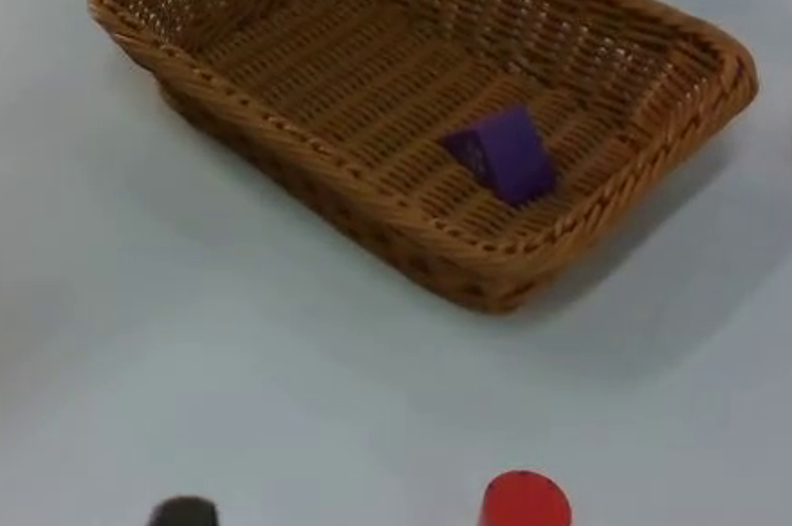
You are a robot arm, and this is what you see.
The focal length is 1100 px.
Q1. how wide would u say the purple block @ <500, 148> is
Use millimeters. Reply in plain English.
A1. The physical width of the purple block @ <500, 148> comes out to 35 millimetres.

